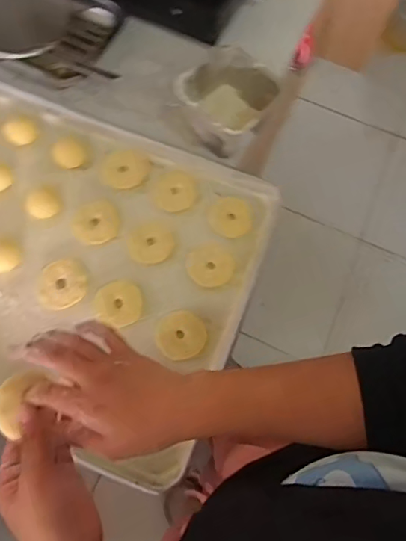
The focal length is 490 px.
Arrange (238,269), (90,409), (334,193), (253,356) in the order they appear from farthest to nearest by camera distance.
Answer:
(334,193) → (253,356) → (238,269) → (90,409)

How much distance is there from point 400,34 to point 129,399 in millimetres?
1538

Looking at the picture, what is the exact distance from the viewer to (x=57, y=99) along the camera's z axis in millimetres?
696

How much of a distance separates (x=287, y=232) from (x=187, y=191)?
772 mm

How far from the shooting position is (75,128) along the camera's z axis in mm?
683

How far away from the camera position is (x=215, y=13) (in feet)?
2.309

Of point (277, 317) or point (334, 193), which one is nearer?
point (277, 317)

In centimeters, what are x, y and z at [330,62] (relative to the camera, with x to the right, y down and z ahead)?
(42.7, -70.0, 158.6)

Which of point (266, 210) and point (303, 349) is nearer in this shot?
point (266, 210)

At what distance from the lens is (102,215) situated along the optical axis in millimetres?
655

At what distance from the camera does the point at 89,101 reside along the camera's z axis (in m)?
0.692

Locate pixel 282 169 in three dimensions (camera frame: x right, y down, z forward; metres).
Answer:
(0.278, -0.355, 1.698)

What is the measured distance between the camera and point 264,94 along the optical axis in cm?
68.0

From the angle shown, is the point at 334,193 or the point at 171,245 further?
the point at 334,193

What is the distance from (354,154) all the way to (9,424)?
4.723 feet

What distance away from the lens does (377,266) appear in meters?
1.394

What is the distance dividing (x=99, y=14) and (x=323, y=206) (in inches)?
44.83

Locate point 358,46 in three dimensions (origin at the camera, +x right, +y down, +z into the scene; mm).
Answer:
(504, -726, 1523)

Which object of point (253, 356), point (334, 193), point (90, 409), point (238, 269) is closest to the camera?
point (90, 409)

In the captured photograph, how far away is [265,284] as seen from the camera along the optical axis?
140.9 centimetres

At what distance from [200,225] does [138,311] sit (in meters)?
0.139

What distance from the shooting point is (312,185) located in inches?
66.46

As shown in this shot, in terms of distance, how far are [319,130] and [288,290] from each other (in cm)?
57.4
